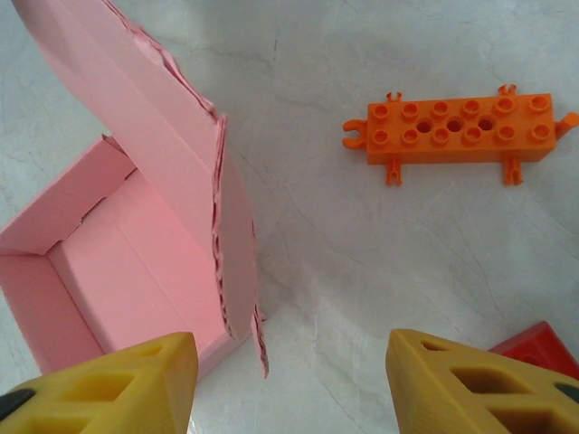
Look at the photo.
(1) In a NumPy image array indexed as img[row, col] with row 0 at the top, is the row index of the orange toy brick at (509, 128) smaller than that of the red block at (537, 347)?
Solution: yes
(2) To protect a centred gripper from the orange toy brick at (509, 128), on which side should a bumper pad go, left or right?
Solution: right
